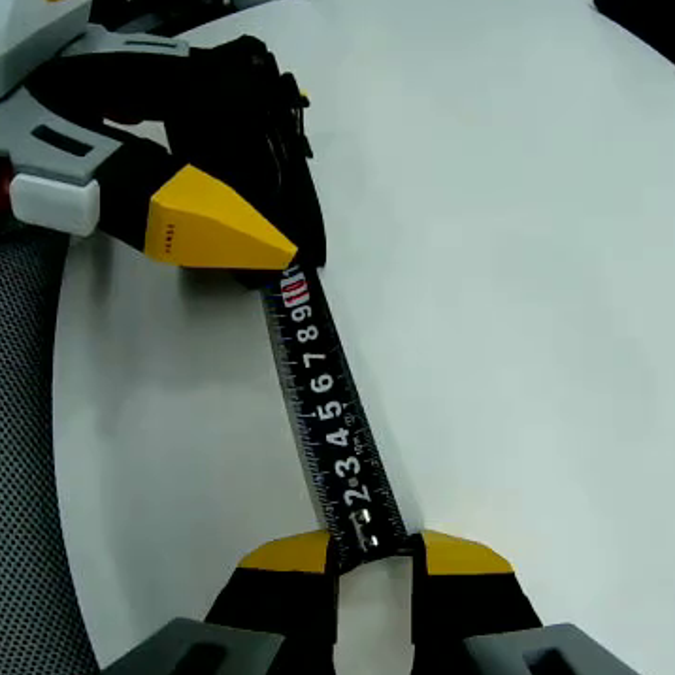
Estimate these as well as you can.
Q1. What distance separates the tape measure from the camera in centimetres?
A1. 11.2 centimeters

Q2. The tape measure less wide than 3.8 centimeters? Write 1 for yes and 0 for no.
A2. 1

